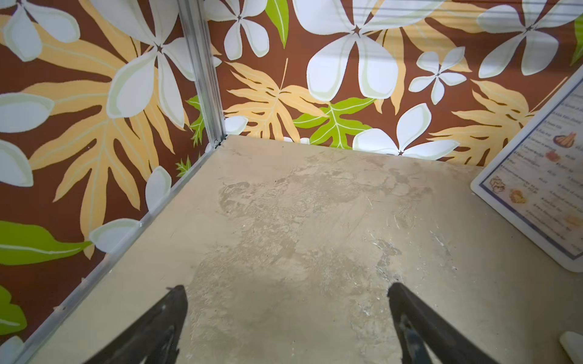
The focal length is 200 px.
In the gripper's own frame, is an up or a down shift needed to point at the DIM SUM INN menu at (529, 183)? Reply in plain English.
For pointing at the DIM SUM INN menu at (529, 183), the required vertical shift in the end effector's frame is down.
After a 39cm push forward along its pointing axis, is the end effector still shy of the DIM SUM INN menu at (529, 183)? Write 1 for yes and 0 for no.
0
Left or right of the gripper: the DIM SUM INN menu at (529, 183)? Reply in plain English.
Horizontally, the DIM SUM INN menu at (529, 183) is offset from the gripper to the right.
